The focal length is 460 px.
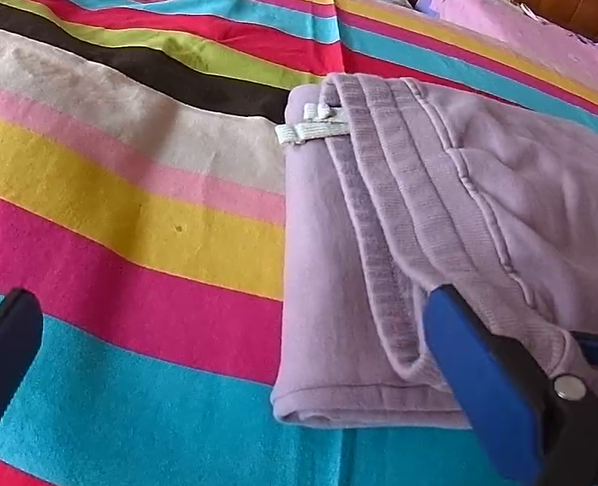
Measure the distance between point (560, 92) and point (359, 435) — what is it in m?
0.55

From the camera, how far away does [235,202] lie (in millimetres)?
250

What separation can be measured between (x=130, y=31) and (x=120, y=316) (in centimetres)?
25.5

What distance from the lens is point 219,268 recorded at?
0.22 metres

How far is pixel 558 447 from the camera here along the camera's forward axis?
0.06 m

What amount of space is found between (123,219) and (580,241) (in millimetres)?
247

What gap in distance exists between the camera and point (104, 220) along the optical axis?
210 mm

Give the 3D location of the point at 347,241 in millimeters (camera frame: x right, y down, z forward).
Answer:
(22, 0, 208)

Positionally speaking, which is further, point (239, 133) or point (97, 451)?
point (239, 133)

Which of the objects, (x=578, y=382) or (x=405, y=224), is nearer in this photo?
(x=578, y=382)

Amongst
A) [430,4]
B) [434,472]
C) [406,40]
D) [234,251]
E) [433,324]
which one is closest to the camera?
[433,324]

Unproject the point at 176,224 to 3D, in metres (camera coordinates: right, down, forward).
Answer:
(-0.062, -0.009, 0.230)

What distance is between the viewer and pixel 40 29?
27.0cm

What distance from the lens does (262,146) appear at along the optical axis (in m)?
0.28

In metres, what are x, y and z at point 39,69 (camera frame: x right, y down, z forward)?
(-0.163, -0.106, 0.244)

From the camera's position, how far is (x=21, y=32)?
25.9 cm

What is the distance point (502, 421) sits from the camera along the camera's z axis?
83 millimetres

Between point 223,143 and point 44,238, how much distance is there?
128 mm

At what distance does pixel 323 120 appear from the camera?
251 mm

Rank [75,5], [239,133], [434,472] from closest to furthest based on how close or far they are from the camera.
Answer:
[434,472] < [239,133] < [75,5]

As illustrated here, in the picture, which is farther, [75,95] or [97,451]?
[75,95]

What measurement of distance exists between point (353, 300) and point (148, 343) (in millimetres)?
86

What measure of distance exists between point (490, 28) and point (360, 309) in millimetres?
1139
